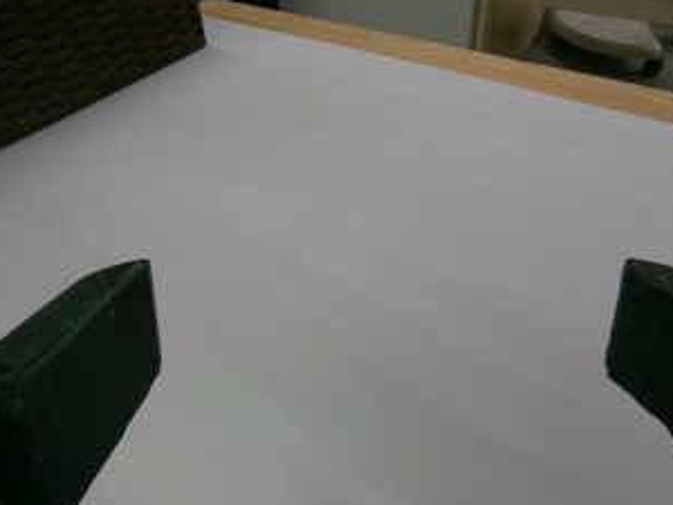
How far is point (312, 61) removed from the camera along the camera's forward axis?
0.47 meters

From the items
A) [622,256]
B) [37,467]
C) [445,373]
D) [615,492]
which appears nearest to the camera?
[37,467]

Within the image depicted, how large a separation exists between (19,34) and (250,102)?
0.18m

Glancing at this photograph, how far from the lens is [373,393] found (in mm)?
218

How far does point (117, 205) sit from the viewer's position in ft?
1.08

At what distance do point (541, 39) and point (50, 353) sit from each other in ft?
6.77

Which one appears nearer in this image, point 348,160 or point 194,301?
point 194,301

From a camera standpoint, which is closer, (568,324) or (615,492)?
(615,492)

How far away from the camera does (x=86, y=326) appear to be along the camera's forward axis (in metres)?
0.07

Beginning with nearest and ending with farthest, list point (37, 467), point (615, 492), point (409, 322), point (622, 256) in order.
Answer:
1. point (37, 467)
2. point (615, 492)
3. point (409, 322)
4. point (622, 256)

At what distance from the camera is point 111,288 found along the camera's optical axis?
0.08 meters

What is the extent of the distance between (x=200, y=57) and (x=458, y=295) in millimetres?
386

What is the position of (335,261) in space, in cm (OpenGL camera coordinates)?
(-0.1, -0.5, -27.8)

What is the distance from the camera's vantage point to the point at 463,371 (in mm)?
223

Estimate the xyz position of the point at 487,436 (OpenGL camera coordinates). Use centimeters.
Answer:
(6.3, -7.6, -20.1)

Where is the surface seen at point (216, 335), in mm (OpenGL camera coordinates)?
(-61, -42, -247)

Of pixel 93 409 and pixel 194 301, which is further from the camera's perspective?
pixel 194 301

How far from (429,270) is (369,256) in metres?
0.04

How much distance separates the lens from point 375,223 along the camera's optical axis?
0.30 meters

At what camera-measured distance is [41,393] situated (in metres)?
0.06

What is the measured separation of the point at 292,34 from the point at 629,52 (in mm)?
1448

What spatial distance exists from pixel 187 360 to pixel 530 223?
0.679 feet

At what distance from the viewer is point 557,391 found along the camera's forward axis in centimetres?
21.3
